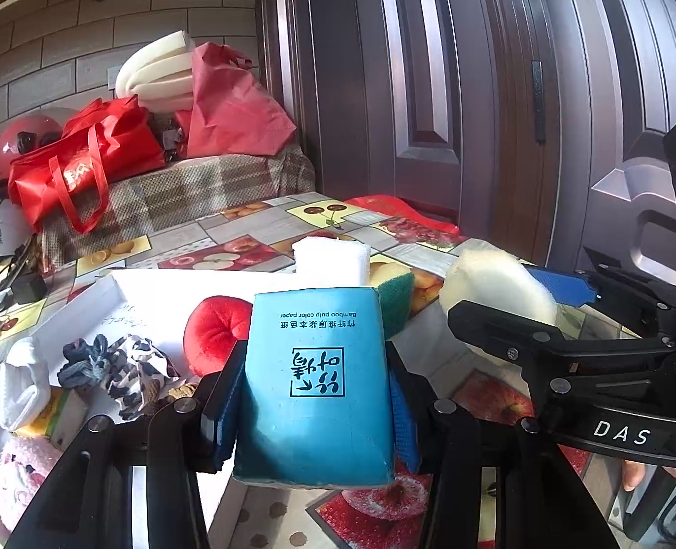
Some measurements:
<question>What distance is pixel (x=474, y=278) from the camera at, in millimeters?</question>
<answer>139</answer>
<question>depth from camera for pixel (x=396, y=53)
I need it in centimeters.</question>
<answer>67.4</answer>
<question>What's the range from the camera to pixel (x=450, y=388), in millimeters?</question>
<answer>202</answer>
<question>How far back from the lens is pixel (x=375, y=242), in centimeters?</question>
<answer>44.1</answer>
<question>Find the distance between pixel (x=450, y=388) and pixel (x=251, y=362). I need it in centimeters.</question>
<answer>16.2</answer>
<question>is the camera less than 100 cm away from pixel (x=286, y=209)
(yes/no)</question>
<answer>Yes.</answer>
